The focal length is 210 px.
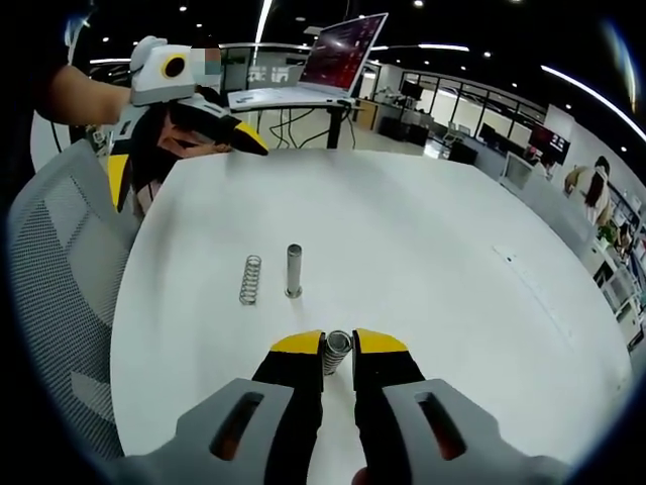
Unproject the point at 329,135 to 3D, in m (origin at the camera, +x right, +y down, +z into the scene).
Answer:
(-0.008, -0.332, 0.638)

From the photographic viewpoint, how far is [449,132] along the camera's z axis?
14.142 ft

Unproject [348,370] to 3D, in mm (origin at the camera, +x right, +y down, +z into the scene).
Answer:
(13, 105, 147)

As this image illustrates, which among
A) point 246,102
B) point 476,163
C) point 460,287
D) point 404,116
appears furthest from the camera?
point 404,116

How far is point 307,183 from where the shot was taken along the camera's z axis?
37.6 centimetres

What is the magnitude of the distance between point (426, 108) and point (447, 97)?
760 mm

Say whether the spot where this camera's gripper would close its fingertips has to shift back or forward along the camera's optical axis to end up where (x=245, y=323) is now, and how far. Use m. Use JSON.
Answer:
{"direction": "forward", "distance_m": 0.038}

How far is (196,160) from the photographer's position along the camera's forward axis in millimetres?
413

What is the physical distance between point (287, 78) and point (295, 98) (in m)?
5.504

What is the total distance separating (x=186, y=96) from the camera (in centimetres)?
15.9

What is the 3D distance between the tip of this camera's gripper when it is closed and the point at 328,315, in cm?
6.0

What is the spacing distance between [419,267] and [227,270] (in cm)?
22.4

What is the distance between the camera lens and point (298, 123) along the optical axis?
3.758 m

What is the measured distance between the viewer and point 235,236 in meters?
0.243

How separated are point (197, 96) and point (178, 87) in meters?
0.042

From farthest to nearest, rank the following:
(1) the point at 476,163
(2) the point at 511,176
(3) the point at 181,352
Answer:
(1) the point at 476,163 > (2) the point at 511,176 > (3) the point at 181,352

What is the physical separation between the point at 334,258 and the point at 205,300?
146 mm

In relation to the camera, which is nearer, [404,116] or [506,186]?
[506,186]

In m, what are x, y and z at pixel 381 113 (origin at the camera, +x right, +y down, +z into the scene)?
(1.128, -2.879, 4.246)

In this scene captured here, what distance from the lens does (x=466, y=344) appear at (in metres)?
0.171

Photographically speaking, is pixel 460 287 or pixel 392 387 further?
pixel 460 287

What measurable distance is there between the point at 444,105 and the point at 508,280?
246.99 inches

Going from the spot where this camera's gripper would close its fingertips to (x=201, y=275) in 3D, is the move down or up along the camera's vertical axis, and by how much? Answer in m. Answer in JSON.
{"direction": "up", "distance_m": 0.024}

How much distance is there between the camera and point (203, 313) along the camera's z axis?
0.160 metres

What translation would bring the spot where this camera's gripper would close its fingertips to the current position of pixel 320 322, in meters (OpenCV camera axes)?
(-0.014, 0.012, 0.052)

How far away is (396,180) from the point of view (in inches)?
18.03

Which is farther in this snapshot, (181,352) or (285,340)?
(181,352)
